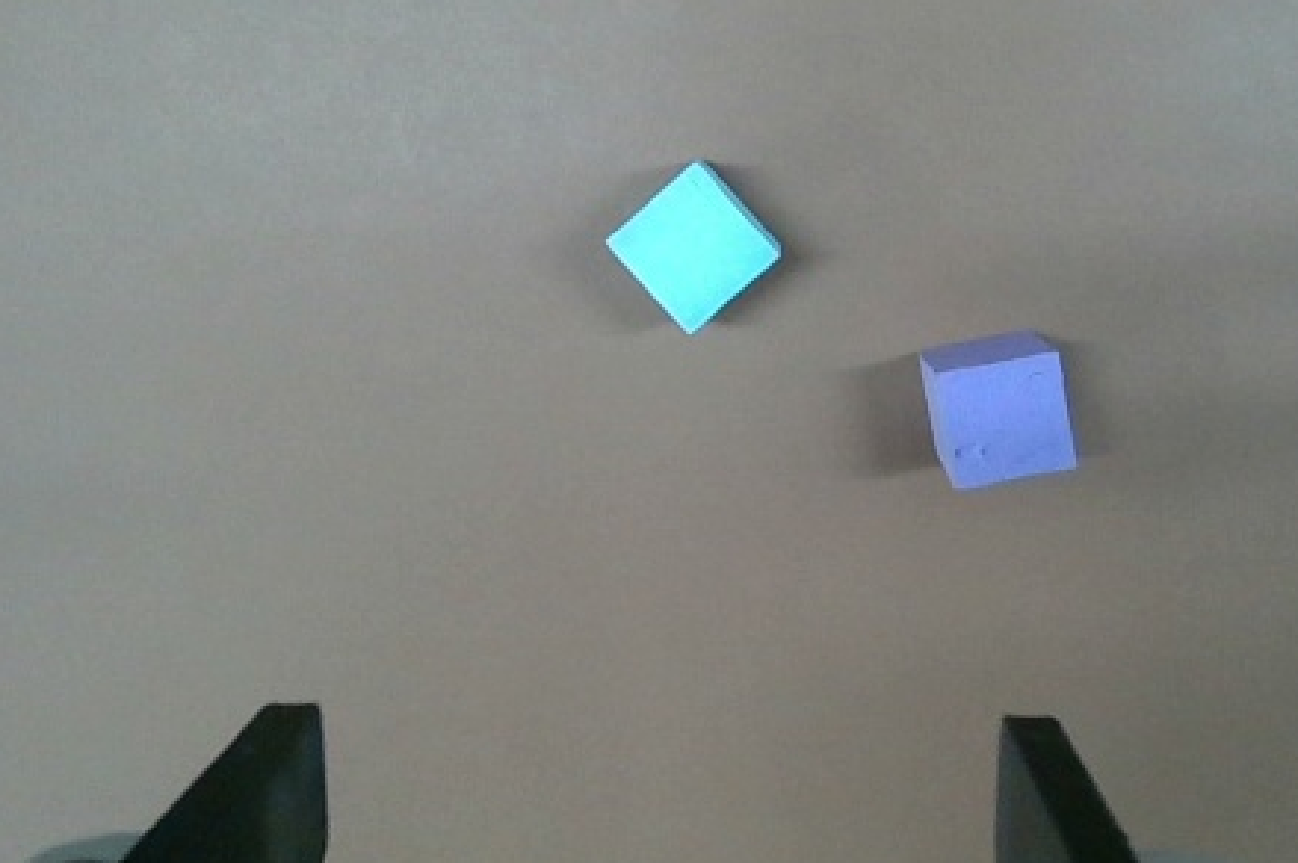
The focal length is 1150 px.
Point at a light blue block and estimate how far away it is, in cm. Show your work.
Position in the image: (693, 246)
Edge pixels: (650, 196), (738, 296)
Size in pixels = √((738 − 650)² + (296 − 196)²) = 133 px
True size ≈ 6.3 cm
Distance from the camera = focal length × true size ÷ size in pixels = 1150 × 6.3 ÷ 133 = 54.5 cm
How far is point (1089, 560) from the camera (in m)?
0.633
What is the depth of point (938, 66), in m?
0.593
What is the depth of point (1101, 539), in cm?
63.1
